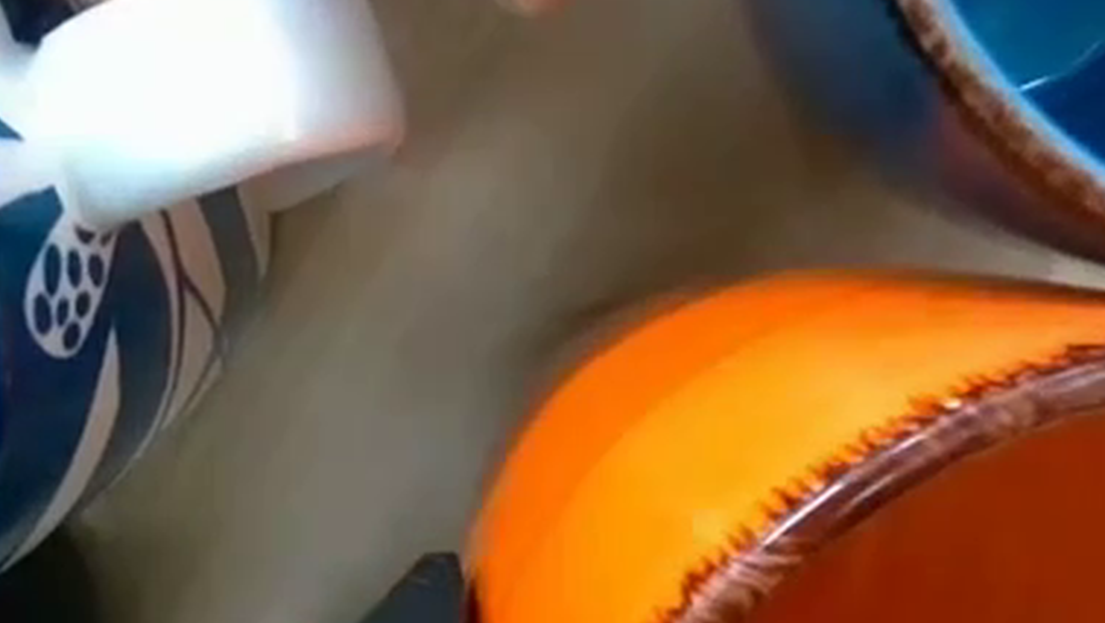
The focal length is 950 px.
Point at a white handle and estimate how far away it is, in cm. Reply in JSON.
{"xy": [214, 86], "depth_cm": 7.5}
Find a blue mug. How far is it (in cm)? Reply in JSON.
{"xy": [1071, 57], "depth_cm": 14.4}
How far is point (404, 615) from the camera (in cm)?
8.7
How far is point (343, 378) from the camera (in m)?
0.18
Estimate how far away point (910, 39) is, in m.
0.06
